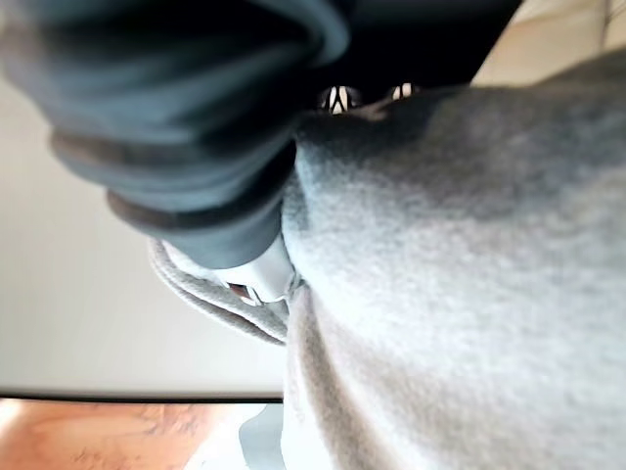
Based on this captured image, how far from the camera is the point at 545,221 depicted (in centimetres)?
4.7

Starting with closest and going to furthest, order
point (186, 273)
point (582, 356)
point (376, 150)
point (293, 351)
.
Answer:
point (582, 356) → point (376, 150) → point (293, 351) → point (186, 273)

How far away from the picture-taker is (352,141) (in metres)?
0.07

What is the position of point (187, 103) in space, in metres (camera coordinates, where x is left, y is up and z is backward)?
(0.016, 0.021, -0.044)

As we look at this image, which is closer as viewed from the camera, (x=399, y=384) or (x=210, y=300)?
(x=399, y=384)

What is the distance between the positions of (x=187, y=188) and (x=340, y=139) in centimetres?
3.5

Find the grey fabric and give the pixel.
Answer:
[460,255]

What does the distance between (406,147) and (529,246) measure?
0.092 ft

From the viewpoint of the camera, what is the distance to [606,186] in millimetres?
45

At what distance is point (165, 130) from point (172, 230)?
0.02 m

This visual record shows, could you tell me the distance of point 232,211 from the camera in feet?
0.20

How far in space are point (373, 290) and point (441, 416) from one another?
2.7 cm

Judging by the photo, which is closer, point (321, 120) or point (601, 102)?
point (601, 102)

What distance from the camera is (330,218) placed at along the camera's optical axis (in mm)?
69

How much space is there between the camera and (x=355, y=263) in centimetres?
6.7

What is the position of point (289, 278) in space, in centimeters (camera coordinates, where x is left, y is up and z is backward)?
(0.3, -0.9, -9.0)

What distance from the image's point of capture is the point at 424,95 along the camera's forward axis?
0.208 ft

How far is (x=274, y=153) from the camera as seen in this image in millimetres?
61
